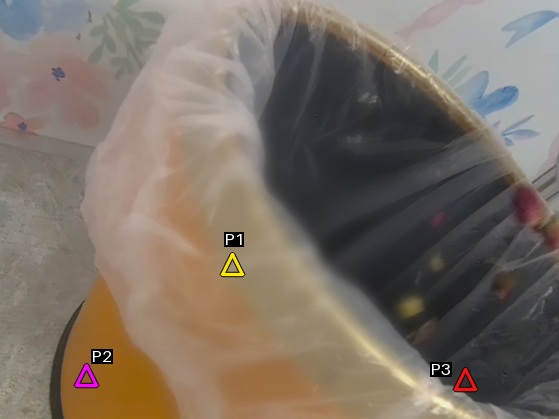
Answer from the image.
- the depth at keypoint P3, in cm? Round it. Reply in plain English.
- That's 26 cm.
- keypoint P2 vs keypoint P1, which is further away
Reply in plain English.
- Probably keypoint P2.
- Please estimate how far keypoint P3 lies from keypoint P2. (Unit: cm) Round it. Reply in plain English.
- approx 22 cm
